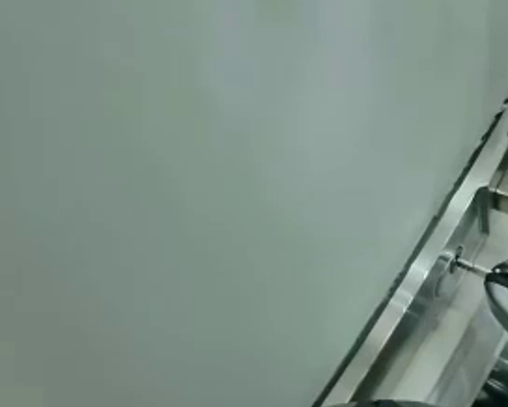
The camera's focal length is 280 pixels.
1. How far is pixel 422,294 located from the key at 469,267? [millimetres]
about 63mm
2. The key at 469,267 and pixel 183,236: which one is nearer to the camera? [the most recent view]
pixel 183,236
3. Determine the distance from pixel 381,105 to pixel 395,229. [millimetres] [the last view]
about 60mm
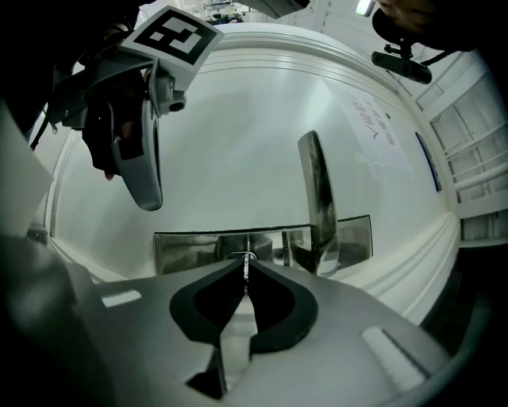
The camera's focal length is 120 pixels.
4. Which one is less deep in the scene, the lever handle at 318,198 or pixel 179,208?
the lever handle at 318,198
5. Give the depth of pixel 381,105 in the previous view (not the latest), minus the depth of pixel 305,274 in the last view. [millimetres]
30mm
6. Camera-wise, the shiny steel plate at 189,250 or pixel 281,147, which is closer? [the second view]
the shiny steel plate at 189,250
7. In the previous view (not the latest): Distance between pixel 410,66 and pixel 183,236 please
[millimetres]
about 105mm
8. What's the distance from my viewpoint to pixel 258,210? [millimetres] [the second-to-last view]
about 87mm
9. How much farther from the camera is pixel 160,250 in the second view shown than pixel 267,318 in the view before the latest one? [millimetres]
40mm
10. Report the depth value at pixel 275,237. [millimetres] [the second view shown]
about 141mm
